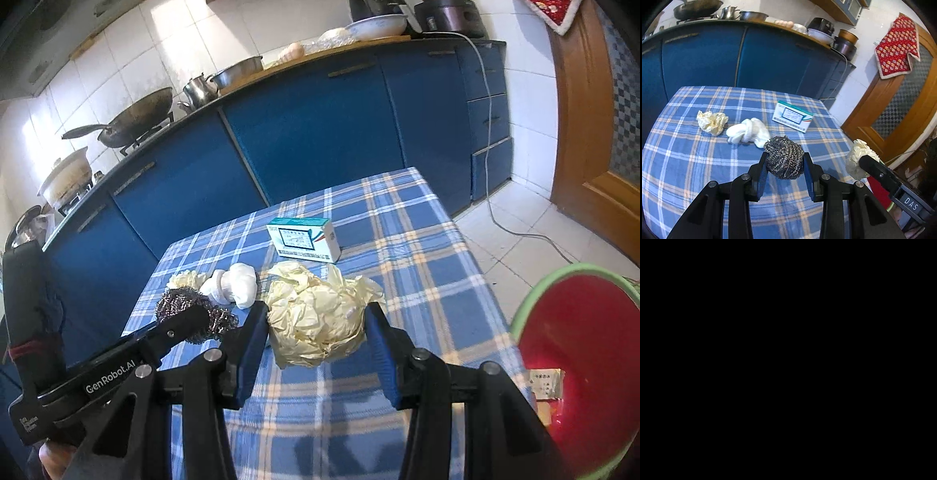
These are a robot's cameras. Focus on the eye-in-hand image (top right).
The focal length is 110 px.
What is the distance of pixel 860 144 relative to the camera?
0.437 feet

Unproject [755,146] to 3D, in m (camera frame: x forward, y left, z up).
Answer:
(0.214, 0.062, -0.041)

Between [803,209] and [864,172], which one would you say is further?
[803,209]

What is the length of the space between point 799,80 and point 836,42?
0.683 m

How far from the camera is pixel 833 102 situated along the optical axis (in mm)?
1383

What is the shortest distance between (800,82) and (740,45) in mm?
513

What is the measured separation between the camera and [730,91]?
31.9 cm

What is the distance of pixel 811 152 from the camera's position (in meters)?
0.245

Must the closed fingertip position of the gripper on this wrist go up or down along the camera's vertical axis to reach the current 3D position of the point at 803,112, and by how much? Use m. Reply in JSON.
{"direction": "up", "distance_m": 0.064}

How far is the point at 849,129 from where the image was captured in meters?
1.267

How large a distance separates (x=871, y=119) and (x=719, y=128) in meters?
1.358

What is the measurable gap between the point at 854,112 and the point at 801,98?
1.067 metres

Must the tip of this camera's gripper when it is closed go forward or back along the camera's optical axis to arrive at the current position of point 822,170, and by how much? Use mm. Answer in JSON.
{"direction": "back", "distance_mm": 44}

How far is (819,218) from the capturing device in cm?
14.1

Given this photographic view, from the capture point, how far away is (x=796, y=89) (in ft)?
2.704

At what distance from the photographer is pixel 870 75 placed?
93.5 cm

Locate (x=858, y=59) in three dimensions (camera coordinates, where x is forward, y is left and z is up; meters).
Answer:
(0.965, -0.843, 0.780)

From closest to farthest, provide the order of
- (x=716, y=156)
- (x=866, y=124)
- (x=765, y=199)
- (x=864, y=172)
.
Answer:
(x=864, y=172) < (x=765, y=199) < (x=716, y=156) < (x=866, y=124)

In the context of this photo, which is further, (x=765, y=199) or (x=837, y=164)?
(x=837, y=164)

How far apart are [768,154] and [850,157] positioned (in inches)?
4.33

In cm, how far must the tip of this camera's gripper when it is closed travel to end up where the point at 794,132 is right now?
14.8

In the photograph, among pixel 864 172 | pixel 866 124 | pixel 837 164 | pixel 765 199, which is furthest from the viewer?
pixel 866 124

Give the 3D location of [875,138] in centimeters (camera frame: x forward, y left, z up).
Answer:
(102.5, -102.9, -15.7)

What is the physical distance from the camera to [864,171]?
0.380 feet

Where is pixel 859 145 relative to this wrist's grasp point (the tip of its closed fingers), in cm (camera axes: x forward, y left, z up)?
(0.3, -10.1, 0.7)

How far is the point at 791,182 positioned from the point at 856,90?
135.6cm

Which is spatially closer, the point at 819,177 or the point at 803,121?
the point at 819,177
